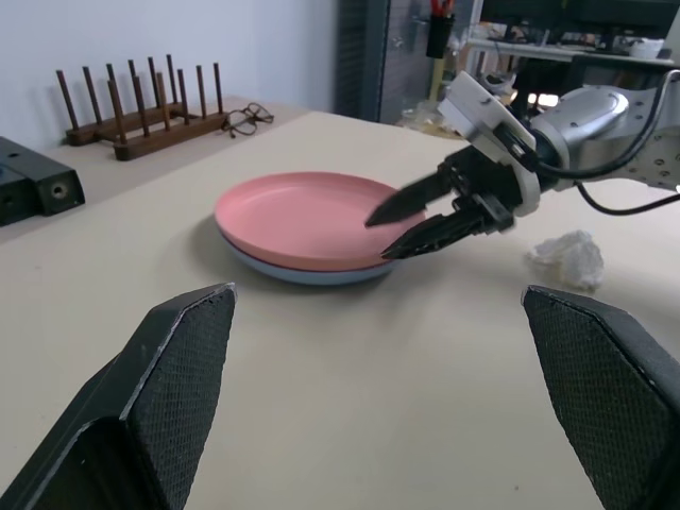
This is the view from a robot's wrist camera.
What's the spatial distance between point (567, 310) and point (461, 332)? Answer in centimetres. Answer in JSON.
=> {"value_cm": 22.8}
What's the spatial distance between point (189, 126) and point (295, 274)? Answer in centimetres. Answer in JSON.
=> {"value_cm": 41.8}
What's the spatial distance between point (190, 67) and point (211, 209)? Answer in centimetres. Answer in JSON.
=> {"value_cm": 44.2}
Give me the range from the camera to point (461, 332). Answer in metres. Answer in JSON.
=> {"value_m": 0.302}
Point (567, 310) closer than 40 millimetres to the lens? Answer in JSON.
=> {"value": false}
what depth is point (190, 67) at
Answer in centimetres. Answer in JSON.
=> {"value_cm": 74.4}
